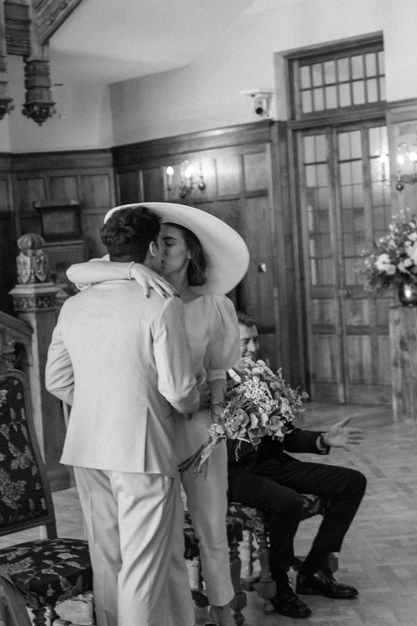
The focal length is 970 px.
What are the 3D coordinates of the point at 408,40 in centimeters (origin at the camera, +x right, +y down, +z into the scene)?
(176, -239, 860)

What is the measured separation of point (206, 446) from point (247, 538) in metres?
1.23

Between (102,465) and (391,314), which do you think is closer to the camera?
(102,465)

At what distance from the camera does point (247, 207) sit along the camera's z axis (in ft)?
32.5

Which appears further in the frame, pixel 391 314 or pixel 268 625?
pixel 391 314

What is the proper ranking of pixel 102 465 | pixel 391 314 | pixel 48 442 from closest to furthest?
pixel 102 465, pixel 48 442, pixel 391 314

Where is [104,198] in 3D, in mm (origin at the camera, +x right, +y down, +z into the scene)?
(-1192, -1308, 11157)

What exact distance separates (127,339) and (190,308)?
473 millimetres

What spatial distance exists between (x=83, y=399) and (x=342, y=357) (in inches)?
264

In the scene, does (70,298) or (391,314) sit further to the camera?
(391,314)

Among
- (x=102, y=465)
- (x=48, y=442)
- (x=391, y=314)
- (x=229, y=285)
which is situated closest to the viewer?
(x=102, y=465)

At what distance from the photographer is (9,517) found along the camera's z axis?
139 inches

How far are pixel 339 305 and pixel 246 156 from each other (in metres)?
1.79

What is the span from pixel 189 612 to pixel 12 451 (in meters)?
0.91

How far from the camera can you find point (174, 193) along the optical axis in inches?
413

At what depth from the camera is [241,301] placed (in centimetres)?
1004

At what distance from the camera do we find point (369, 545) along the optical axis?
484cm

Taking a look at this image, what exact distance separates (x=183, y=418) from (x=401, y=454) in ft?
13.6

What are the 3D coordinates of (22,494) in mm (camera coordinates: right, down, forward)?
(-694, 674, 3602)

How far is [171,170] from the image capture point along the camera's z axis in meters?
10.4

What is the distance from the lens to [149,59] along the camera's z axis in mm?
9943

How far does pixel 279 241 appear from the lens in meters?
9.68

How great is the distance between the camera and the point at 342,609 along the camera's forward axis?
13.0 ft
